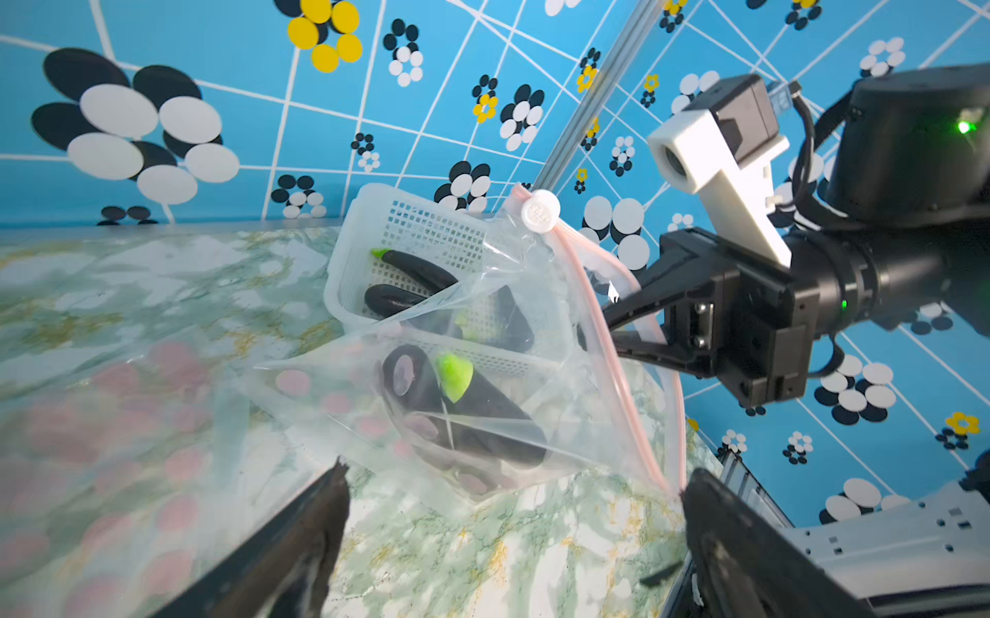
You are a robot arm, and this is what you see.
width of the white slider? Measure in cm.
1.6cm

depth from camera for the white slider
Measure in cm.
15.1cm

